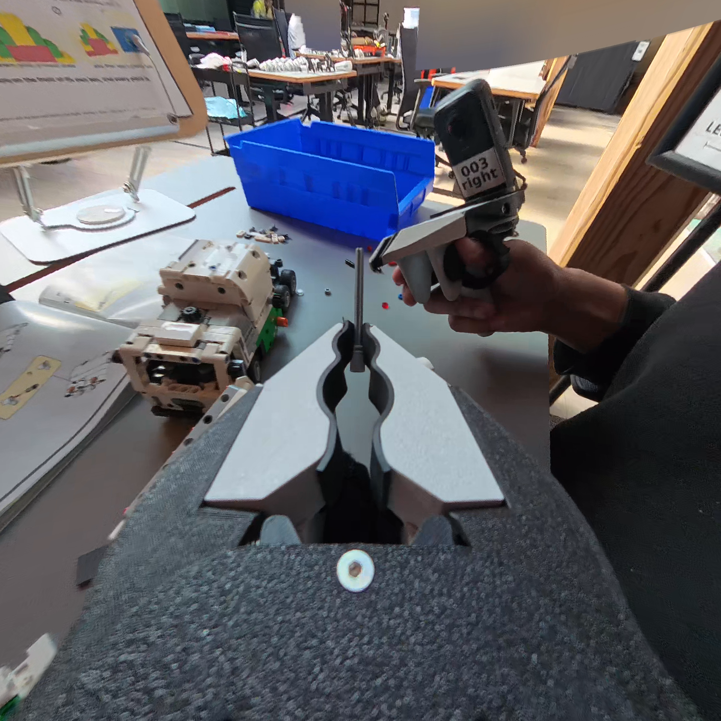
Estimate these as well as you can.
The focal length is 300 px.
Assess if the spot at pixel 468,438 is at a larger distance from the camera than the spot at pixel 717,132.
Answer:
Nope.
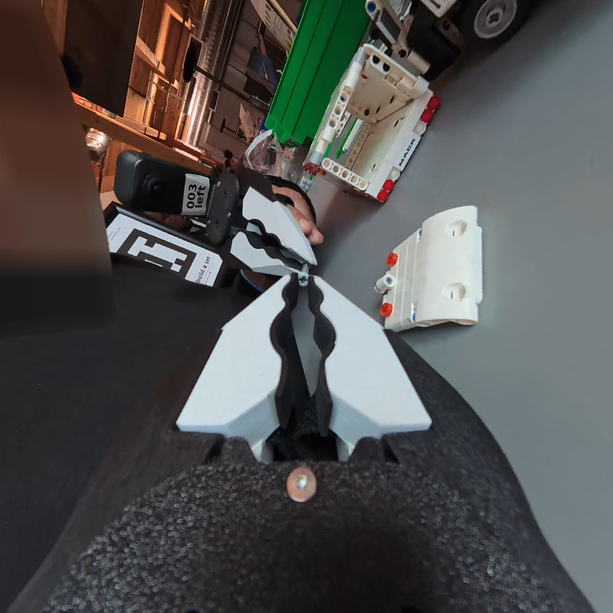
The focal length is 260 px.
Assess if the spot at pixel 566,396 is at a larger distance from the camera than the spot at pixel 538,33.
Answer:
Nope.
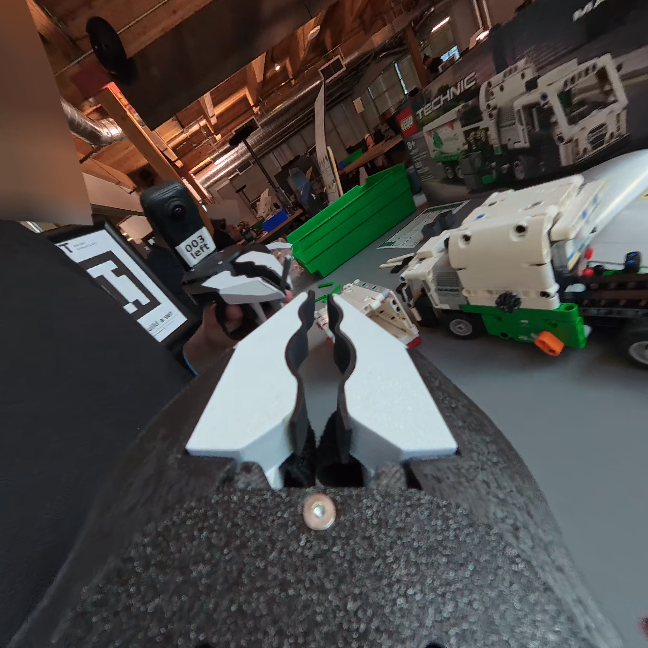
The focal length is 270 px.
Assess if the spot at pixel 616,566 is at a larger distance from the camera than the spot at pixel 218,278.
Answer:
Nope.
